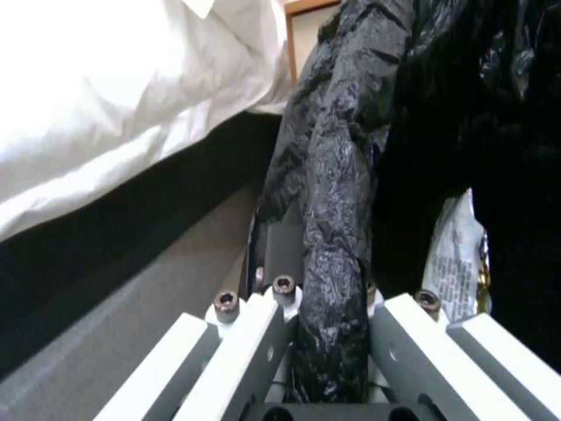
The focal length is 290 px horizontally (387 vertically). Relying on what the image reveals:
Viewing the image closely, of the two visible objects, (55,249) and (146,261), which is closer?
(55,249)

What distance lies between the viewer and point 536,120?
16.6 centimetres

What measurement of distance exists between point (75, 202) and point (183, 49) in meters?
0.191

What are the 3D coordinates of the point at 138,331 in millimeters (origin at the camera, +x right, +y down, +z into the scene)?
(-225, 140, 445)

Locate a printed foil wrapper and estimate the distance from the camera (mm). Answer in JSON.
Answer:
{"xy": [459, 258], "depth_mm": 191}

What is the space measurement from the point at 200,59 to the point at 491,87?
0.345 metres

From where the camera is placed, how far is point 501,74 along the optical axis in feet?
0.529

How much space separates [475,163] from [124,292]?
0.440m

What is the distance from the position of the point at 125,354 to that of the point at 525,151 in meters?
0.500

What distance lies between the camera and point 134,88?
0.330 meters

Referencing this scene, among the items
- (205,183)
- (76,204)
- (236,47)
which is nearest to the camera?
(76,204)

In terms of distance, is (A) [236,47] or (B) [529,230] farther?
(A) [236,47]

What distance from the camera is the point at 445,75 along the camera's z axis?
15.8 cm

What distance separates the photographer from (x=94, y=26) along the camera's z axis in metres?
0.298

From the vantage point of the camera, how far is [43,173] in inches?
10.77

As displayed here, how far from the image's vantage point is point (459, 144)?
18.8 cm

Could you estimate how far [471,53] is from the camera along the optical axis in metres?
0.159

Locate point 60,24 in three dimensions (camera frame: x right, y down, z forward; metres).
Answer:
(-0.215, -0.137, 0.275)
